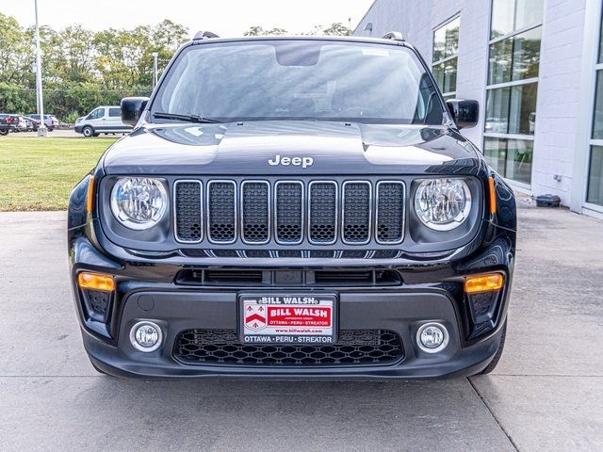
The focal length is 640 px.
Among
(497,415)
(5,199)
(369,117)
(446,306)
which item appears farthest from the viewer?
(5,199)

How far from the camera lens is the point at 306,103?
141 inches

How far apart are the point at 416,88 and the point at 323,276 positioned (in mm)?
1726

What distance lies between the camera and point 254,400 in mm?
3037

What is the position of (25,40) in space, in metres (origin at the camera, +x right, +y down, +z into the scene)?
(-27.92, -18.85, 64.44)

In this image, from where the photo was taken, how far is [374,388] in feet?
10.4

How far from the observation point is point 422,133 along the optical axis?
3.11 meters

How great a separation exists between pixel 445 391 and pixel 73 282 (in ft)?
6.01

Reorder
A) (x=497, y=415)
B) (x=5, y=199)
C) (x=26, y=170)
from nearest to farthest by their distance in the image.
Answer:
(x=497, y=415), (x=5, y=199), (x=26, y=170)

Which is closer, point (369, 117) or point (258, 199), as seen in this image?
point (258, 199)

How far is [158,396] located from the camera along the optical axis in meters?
3.10

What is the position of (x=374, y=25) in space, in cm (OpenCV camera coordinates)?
(348, -955, 3033)

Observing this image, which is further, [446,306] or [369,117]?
[369,117]

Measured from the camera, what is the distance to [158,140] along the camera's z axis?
2.89 metres

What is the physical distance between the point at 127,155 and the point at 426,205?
1.24 metres

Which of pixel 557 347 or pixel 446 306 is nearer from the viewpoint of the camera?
pixel 446 306

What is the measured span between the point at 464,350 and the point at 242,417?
1.04 meters

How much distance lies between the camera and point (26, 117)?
148 ft

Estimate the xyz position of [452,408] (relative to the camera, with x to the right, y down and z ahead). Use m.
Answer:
(0.71, 0.85, 2.97)

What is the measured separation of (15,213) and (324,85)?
6.49 m

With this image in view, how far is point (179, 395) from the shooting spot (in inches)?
123

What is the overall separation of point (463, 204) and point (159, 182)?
121 cm

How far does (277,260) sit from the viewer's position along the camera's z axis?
242 centimetres
